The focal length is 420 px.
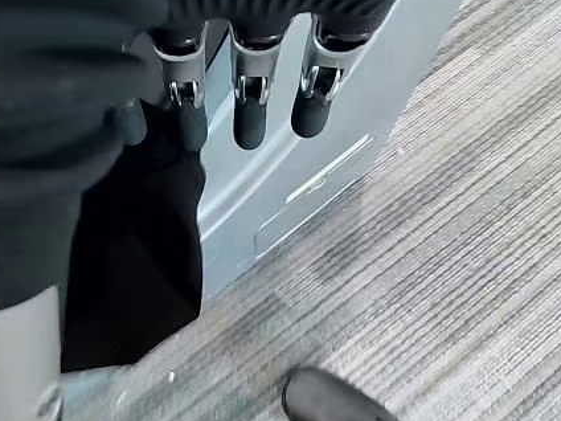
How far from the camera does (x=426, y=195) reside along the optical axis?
478mm

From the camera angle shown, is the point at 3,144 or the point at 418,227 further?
the point at 418,227

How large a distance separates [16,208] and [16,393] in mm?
41

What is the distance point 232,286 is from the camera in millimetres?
430

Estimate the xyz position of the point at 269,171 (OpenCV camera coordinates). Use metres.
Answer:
(-0.007, -0.024, 0.257)

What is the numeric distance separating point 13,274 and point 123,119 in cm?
3.8

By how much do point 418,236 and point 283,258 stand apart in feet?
0.466

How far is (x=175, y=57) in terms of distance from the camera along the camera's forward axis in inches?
4.90

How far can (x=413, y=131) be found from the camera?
50.3 centimetres

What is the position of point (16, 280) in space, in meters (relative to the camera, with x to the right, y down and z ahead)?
(-0.042, 0.011, 0.060)

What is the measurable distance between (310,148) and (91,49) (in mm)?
241

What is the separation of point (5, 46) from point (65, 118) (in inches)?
0.45

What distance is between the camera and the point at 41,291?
0.215ft

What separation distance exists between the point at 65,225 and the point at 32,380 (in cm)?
3.5

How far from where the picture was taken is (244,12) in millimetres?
80

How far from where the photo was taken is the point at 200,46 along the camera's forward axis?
0.416 feet

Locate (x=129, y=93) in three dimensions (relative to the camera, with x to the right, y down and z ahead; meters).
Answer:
(-0.024, -0.019, 0.065)

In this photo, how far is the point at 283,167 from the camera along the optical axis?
0.275m

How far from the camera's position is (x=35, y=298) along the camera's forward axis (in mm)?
65
